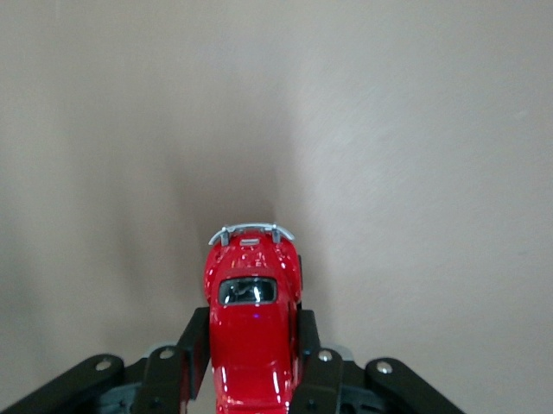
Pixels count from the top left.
Find a glossy red toy. Give the pixel, then the depth in centimeters.
Answer: (x=252, y=323), 13.7cm
